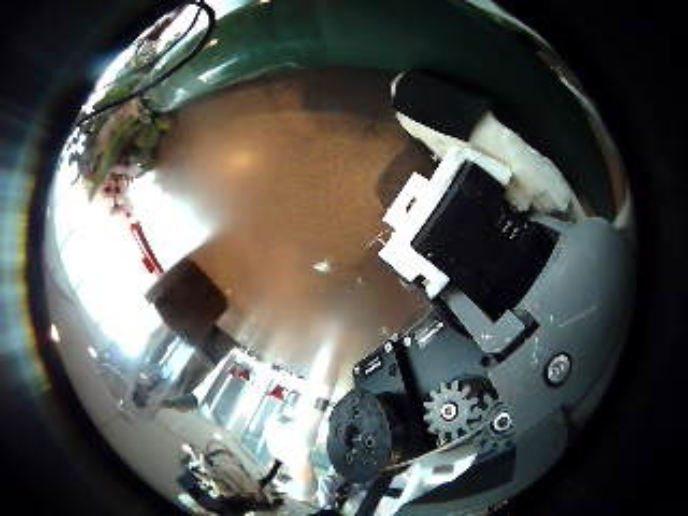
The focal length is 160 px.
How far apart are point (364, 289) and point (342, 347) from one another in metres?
0.110

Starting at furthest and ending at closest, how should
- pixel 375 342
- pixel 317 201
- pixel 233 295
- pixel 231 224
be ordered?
1. pixel 233 295
2. pixel 375 342
3. pixel 231 224
4. pixel 317 201

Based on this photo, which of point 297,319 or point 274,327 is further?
point 274,327

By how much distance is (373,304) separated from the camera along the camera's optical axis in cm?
10.9

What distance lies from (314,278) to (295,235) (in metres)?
0.034

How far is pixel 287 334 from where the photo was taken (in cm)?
20.6

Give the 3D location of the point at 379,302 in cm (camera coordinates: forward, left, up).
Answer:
(10.6, -2.8, -3.2)

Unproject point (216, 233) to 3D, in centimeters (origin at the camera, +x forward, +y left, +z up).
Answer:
(12.2, 10.8, 1.9)

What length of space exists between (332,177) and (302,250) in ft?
0.161

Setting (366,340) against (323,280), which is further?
(366,340)

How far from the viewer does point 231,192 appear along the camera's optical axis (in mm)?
90

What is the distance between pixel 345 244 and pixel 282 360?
0.403m

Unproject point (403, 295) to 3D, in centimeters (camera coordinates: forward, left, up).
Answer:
(9.6, -4.0, -2.6)

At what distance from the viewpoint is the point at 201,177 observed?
0.090 metres

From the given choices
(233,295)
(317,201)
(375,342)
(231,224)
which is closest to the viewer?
(317,201)

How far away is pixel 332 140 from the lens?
58 millimetres

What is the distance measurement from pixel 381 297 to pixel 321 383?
484mm

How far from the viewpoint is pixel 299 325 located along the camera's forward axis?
0.171 m

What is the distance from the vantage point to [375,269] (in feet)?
0.297

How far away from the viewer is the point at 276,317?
0.589 feet

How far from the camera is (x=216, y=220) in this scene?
0.112 meters

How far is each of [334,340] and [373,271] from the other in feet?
0.385
